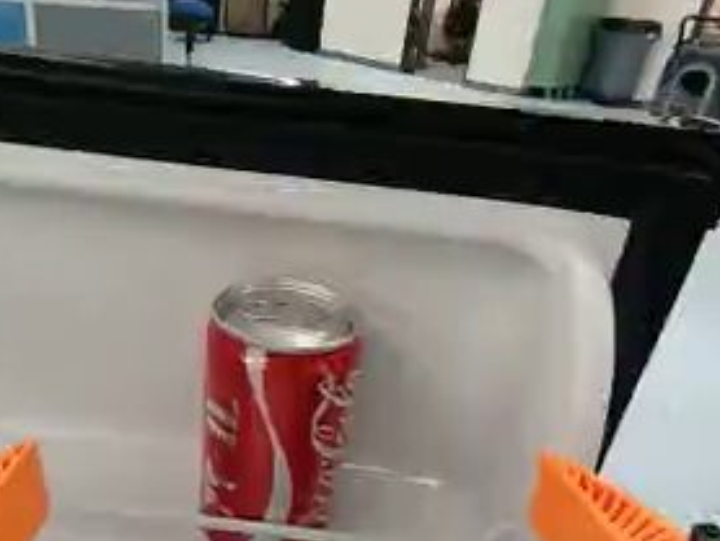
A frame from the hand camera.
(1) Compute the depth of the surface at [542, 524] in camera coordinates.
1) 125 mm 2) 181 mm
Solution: 2) 181 mm
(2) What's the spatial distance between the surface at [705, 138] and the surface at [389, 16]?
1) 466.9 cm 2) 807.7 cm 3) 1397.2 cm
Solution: 2) 807.7 cm
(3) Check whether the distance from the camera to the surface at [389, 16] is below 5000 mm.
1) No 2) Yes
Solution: 1) No
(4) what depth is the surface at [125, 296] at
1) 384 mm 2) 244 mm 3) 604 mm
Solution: 2) 244 mm
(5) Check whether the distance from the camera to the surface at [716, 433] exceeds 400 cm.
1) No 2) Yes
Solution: 1) No
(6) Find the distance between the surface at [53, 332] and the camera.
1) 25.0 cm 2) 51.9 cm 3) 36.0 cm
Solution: 1) 25.0 cm
